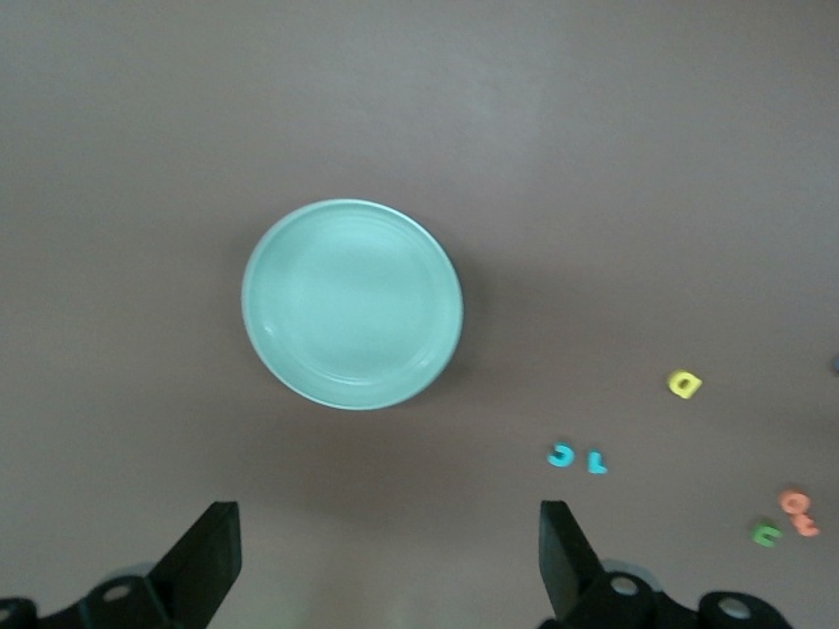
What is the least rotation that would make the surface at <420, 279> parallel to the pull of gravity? 84°
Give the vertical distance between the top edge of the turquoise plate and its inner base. 2.3 centimeters
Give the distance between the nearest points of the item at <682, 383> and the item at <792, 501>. 16.5 centimeters
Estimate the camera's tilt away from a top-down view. 16°
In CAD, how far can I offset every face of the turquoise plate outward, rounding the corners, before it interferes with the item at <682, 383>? 21.4 centimeters
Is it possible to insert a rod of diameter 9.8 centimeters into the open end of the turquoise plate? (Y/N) Y
